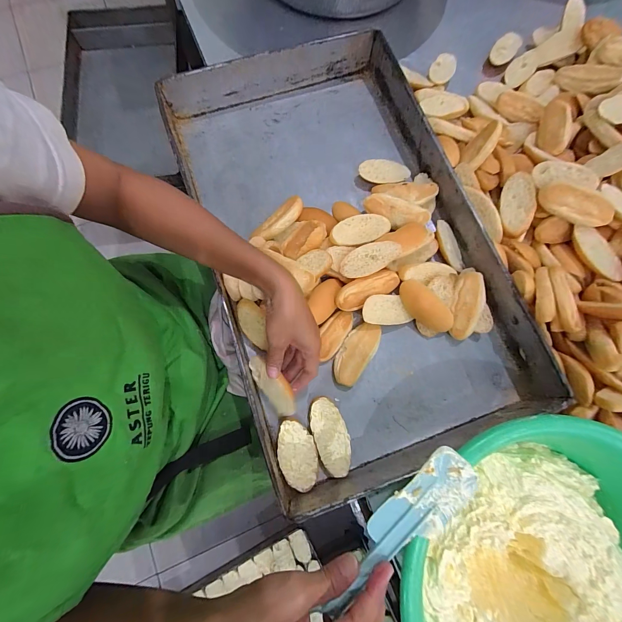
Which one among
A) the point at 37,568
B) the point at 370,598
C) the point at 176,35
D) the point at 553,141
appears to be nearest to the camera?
the point at 37,568

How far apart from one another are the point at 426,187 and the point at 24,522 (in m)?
0.520

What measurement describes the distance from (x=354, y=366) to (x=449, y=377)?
0.137m

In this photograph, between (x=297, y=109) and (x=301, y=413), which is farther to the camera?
(x=297, y=109)

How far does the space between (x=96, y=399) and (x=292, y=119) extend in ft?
1.680

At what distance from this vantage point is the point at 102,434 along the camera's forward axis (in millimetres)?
193

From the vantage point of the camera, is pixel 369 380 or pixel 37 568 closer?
pixel 37 568

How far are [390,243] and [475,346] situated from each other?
0.635 ft

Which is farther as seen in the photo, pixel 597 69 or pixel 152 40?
pixel 152 40

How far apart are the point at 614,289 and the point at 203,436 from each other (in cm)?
56.0

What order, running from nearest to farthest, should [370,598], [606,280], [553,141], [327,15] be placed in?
[370,598], [606,280], [553,141], [327,15]

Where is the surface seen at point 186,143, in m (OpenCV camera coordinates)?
(-0.206, -0.276, 0.485)

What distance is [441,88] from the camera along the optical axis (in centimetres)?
50.4

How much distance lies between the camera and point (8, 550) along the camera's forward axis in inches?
5.33

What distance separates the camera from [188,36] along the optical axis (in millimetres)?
1087

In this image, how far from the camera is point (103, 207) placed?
0.947 feet

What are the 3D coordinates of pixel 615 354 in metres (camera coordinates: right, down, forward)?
(0.346, 0.049, 0.334)

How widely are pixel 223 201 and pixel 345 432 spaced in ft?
1.266

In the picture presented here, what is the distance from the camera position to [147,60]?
1110 millimetres

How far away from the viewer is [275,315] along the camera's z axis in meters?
0.309

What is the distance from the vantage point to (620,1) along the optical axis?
620 mm

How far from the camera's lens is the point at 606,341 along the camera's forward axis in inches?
13.68

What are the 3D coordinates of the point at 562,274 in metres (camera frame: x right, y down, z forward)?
(0.321, -0.046, 0.375)
